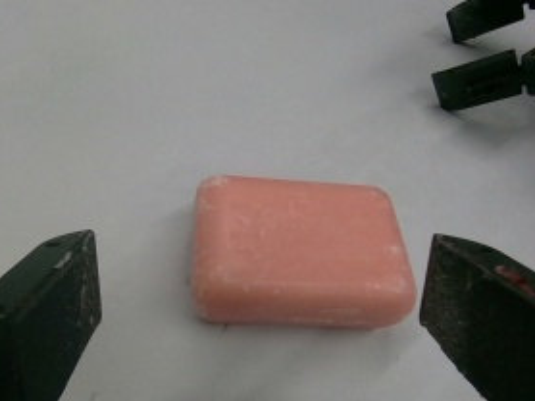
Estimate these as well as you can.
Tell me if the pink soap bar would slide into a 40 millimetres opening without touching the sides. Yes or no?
no

